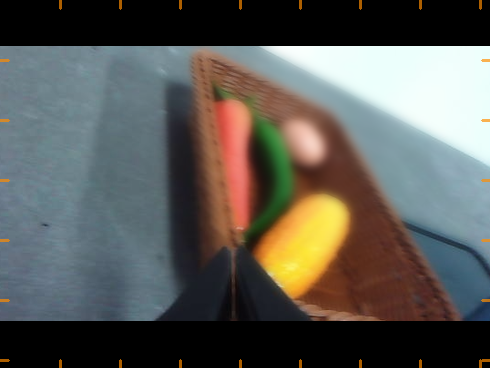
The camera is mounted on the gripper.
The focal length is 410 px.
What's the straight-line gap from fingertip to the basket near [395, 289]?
about 9.8 in
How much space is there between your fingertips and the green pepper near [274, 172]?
about 9.7 in
